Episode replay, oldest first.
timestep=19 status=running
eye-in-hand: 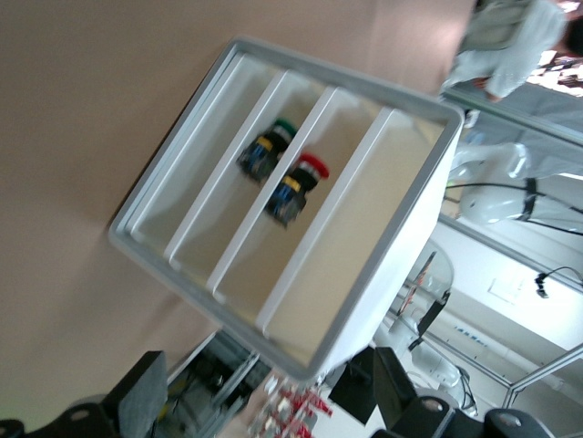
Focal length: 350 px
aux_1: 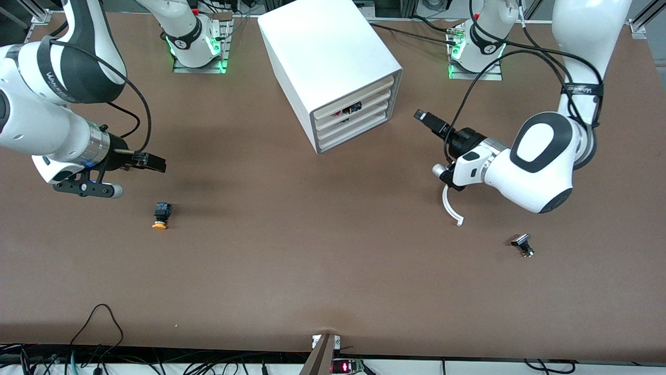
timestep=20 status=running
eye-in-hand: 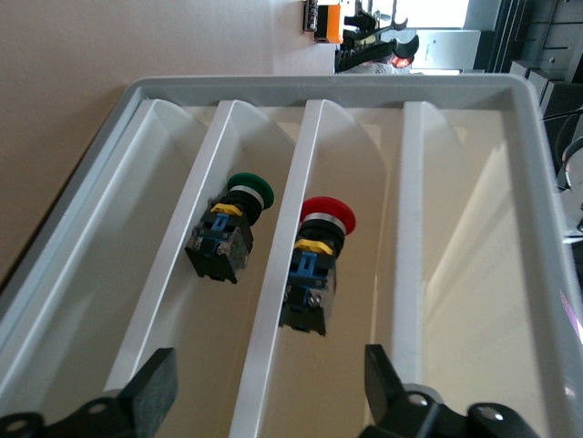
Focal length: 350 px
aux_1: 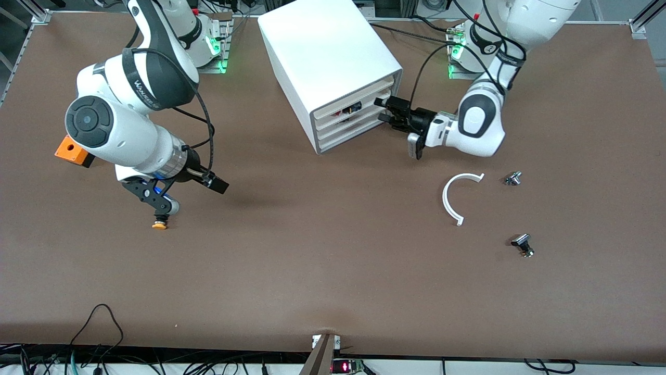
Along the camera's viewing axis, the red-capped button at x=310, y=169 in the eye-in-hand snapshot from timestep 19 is 14.3in out.
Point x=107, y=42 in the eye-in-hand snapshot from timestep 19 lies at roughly 12.4in from the camera.
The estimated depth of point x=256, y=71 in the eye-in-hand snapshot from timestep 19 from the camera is 16.3in.
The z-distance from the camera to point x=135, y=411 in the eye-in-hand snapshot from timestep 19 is 4.8in.
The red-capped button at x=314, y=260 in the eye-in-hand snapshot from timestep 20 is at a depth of 7.4in.
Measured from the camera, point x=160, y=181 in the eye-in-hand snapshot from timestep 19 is 16.2in away.
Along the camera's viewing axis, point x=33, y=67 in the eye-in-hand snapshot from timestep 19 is 11.0in out.
